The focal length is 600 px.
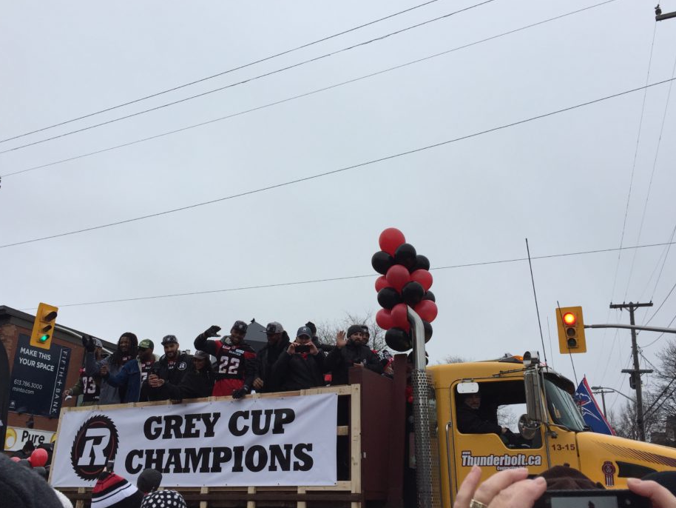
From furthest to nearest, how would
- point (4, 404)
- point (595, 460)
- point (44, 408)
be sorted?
1. point (44, 408)
2. point (4, 404)
3. point (595, 460)

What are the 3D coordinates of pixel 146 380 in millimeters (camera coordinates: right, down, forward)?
(-2709, 1791, 8487)

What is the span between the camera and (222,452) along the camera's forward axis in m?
7.21

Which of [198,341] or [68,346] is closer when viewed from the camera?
[198,341]

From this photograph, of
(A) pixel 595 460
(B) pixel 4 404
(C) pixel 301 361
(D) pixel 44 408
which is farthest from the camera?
(D) pixel 44 408

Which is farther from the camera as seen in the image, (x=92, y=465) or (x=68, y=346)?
(x=68, y=346)

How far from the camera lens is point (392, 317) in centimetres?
760

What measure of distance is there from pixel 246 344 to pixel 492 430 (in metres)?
3.60

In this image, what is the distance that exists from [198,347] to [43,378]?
21533 mm

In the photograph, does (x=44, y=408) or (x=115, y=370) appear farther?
(x=44, y=408)

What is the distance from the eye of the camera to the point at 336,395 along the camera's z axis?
671 cm

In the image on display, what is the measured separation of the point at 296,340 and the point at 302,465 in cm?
160

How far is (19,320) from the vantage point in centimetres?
2698

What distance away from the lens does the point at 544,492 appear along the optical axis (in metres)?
1.16

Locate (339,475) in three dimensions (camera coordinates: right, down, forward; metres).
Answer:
(0.02, 2.48, 6.69)

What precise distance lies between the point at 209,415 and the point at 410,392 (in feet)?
8.23

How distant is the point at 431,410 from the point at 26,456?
712cm

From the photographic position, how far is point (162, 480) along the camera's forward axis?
7475 mm

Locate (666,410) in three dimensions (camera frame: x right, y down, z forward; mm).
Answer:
(27700, 13207, 50747)

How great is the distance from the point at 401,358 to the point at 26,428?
22.1 meters

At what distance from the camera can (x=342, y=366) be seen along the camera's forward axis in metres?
7.86

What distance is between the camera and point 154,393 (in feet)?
27.4

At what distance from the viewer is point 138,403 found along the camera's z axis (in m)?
8.08
